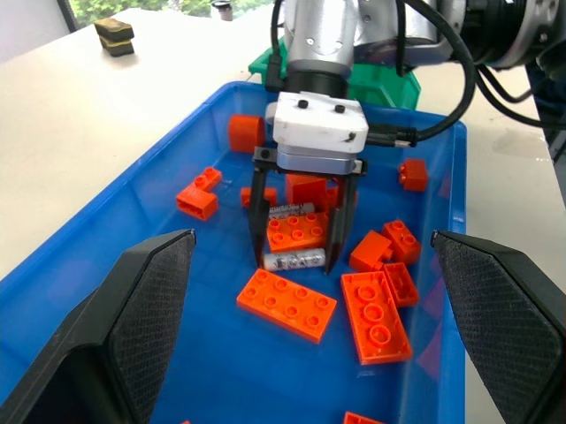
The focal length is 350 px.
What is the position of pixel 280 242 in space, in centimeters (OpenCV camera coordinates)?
(-0.1, 1.9, 25.2)

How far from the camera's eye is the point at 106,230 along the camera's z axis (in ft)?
0.746

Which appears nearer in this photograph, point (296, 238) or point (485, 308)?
point (485, 308)

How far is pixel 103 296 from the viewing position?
0.209ft

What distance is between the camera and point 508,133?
396 mm

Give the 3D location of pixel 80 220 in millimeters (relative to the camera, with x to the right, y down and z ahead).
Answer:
(-123, 2, 208)

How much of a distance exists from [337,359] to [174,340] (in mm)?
143

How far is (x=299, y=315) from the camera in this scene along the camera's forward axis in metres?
0.213

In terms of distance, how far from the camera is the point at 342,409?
0.602 feet

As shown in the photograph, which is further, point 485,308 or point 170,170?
point 170,170

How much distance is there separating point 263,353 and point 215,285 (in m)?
0.060

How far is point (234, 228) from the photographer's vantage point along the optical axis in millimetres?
277

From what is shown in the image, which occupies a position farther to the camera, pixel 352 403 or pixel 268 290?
pixel 268 290

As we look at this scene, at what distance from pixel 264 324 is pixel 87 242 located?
0.123 m

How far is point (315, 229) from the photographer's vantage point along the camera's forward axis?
0.259 meters

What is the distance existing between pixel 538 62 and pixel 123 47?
0.579 meters

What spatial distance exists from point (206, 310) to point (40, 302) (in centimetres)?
9.4

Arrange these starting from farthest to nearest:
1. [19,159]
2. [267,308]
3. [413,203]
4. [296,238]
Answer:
[19,159] > [413,203] > [296,238] > [267,308]

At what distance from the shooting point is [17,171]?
350 millimetres

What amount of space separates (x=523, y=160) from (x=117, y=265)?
1.355ft

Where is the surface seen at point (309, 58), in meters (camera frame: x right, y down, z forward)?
(0.017, -0.097, 0.210)

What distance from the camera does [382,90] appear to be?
30.7 centimetres

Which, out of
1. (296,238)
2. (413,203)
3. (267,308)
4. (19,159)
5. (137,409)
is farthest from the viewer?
(19,159)
